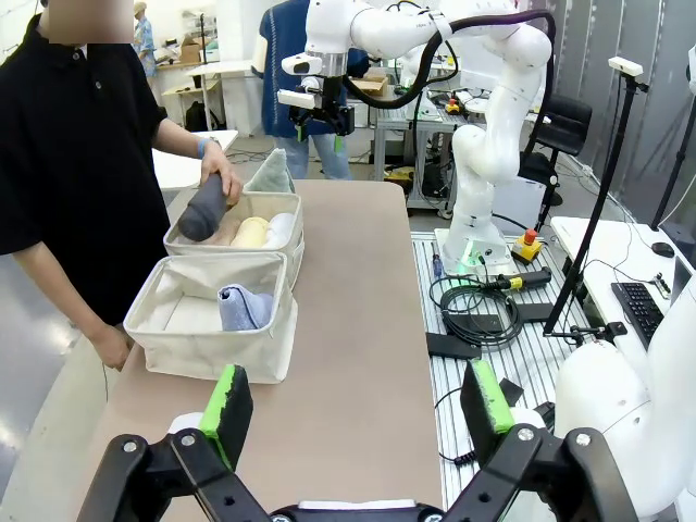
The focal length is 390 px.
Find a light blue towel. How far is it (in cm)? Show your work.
Location: (245, 310)
Edges: (245, 289), (245, 330)
Span in the image = 330 − 289 = 41 px
Physical span ≈ 6.7 cm
Distance from the camera = focal length × physical span / span in the image = 390 × 6.7 / 41 = 63.7 cm
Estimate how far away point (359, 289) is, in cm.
86.9
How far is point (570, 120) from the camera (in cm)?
233.3
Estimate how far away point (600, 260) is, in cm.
109.9
